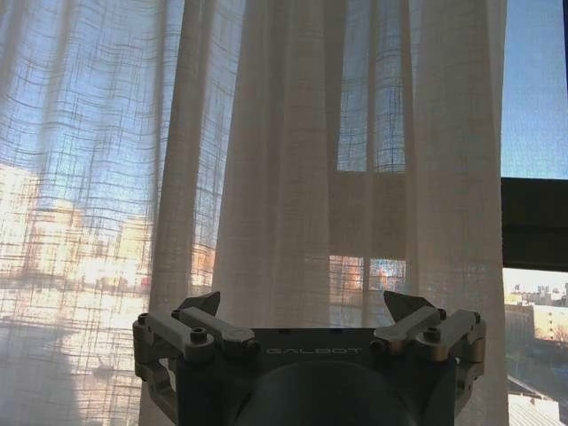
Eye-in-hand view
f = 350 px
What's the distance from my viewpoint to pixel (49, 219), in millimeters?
532 mm
